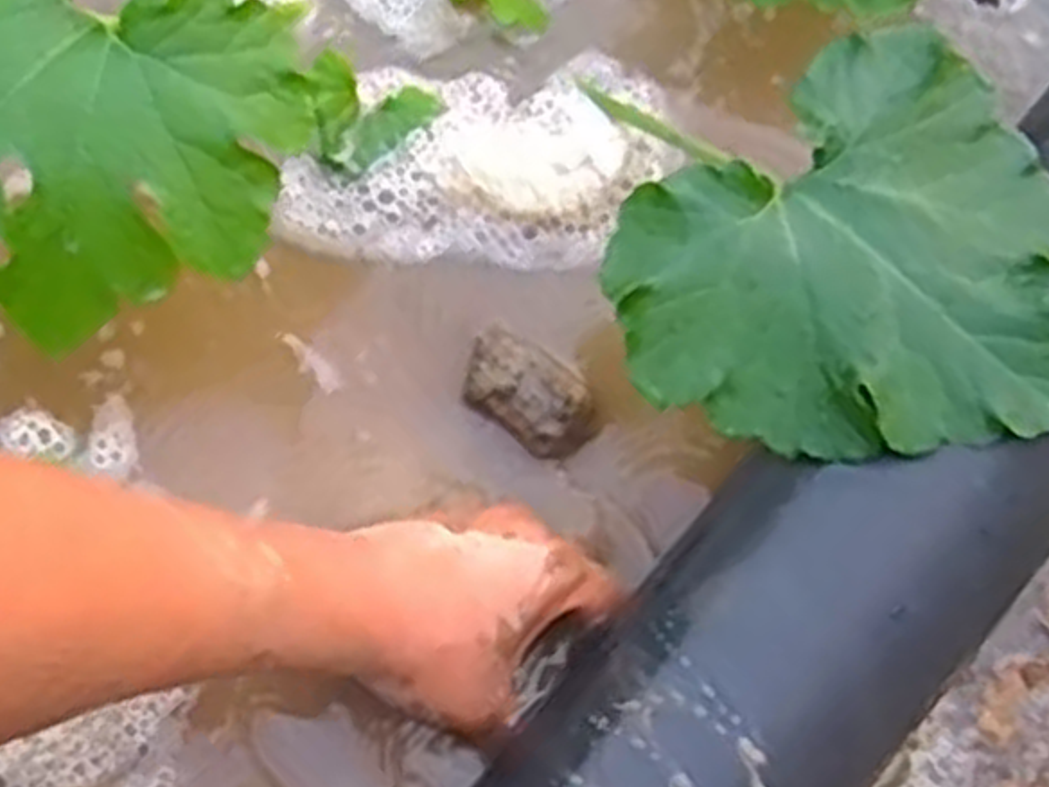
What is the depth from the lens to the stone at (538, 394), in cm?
58.4
